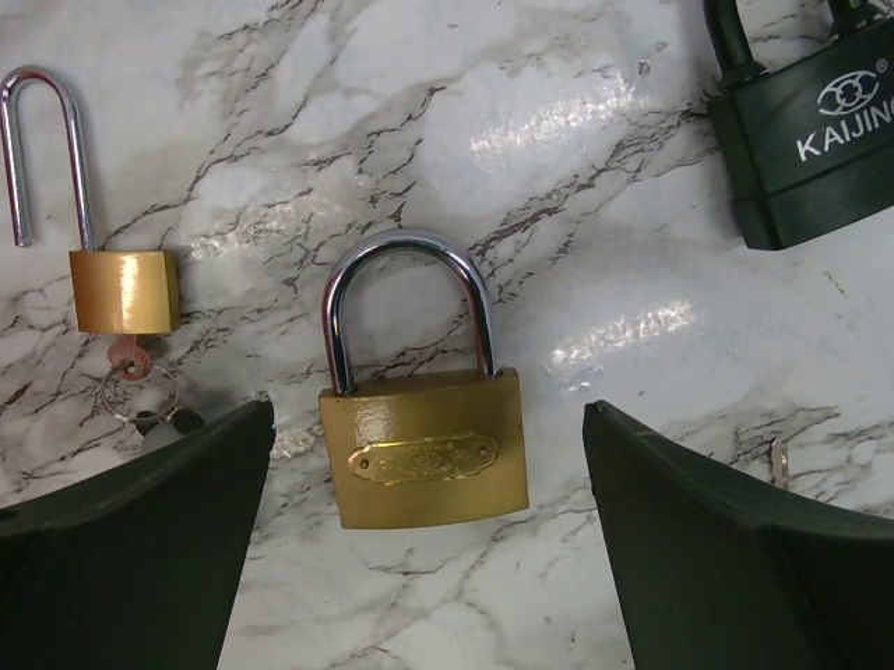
<question>The black padlock located at column 805, row 131: nearer than 2 inches to the end effector's fingertips? Write 1 for yes and 0 for no.</question>
<answer>0</answer>
<question>How far is it, along the gripper's heading, from the fingertips to the brass padlock located at column 426, row 447? Use inches.</question>
<answer>0.3</answer>
